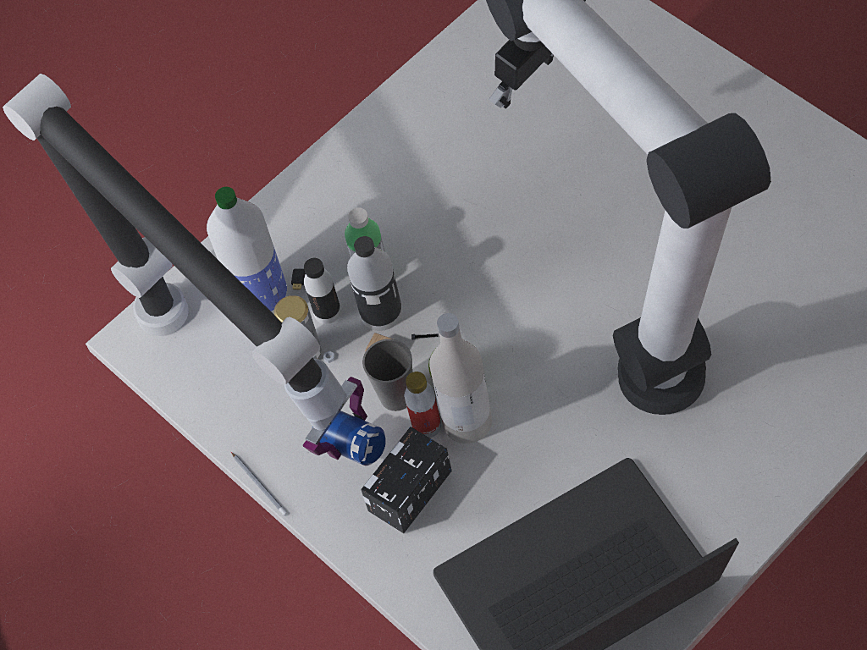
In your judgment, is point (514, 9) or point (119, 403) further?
point (119, 403)

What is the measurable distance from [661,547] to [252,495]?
2.054 feet

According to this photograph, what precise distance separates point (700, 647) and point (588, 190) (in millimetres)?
843

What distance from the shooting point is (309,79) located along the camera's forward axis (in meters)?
3.95

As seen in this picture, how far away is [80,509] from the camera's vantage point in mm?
3484

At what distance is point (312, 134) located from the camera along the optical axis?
387.4 cm

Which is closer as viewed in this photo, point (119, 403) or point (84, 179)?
point (84, 179)

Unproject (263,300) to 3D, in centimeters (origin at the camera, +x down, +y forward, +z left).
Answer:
(-3.9, 286.6, 26.5)

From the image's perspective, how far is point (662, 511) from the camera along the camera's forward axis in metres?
2.69

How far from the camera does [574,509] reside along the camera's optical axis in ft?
8.86

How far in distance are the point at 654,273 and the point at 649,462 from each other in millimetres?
402

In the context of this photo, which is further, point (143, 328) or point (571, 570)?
point (143, 328)

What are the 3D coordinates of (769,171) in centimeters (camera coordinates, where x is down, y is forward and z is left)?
(-17.9, 214.1, -39.2)

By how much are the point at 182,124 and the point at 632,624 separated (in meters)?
1.81

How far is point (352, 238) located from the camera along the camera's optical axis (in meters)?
2.85

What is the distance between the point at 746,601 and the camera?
3.25 meters

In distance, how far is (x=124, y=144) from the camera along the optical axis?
3916 mm
